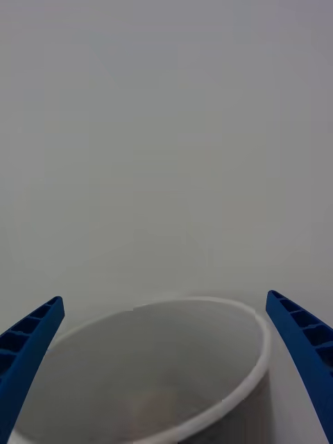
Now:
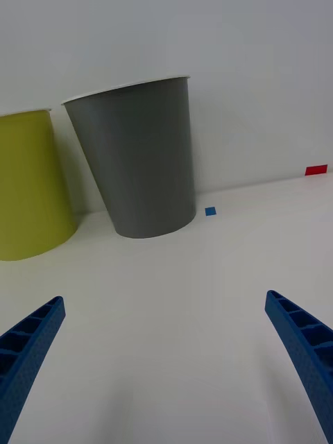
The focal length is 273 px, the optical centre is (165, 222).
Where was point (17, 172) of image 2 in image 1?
out of view
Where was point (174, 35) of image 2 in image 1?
[220, 223]
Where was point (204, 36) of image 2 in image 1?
[267, 224]
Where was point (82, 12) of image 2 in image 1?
[86, 198]
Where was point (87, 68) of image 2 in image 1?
[87, 267]
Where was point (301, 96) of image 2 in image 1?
out of view
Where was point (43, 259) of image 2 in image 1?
out of view
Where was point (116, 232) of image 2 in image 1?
out of view
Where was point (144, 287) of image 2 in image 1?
out of view
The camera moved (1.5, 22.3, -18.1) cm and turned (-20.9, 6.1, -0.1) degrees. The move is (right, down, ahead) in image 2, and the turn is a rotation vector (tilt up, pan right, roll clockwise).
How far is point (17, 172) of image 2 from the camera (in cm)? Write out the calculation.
Same point in image 1: out of view, so can't triangulate
Estimated depth ≈ 42.1 cm
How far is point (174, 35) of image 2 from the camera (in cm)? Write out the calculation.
Same point in image 1: (220, 223)
Lens distortion: too large to triangulate
Estimated depth ≈ 48.3 cm
